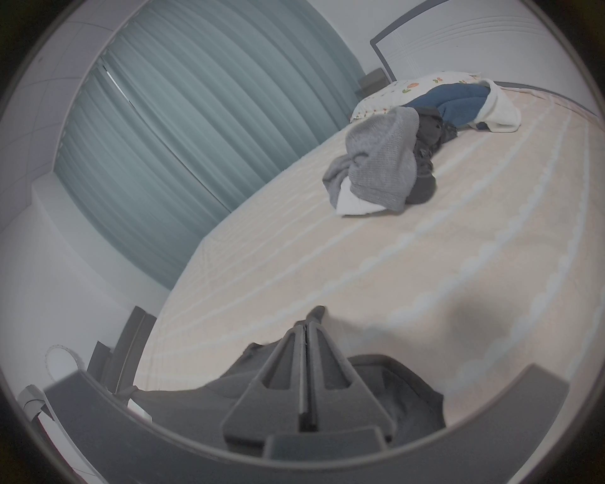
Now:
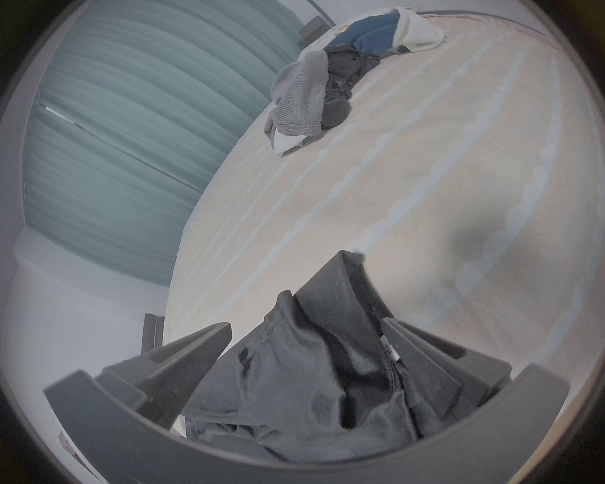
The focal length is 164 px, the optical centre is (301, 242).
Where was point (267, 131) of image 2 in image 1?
[326, 180]
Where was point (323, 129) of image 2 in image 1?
[406, 204]
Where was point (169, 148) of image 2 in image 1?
[210, 159]
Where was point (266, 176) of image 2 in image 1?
[319, 234]
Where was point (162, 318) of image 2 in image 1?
[152, 316]
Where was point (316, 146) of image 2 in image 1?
[394, 224]
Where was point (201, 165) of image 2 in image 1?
[236, 185]
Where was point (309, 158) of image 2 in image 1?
[385, 237]
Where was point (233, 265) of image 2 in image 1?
[257, 332]
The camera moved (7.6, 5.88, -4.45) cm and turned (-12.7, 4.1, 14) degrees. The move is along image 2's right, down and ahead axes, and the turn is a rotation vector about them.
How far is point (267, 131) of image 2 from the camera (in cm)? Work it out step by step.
Same point in image 1: (326, 180)
Lens distortion: too large to triangulate
Estimated depth ≈ 37.1 cm
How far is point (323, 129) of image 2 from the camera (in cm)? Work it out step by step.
Same point in image 1: (406, 204)
Lens distortion: too large to triangulate
Estimated depth ≈ 26.0 cm
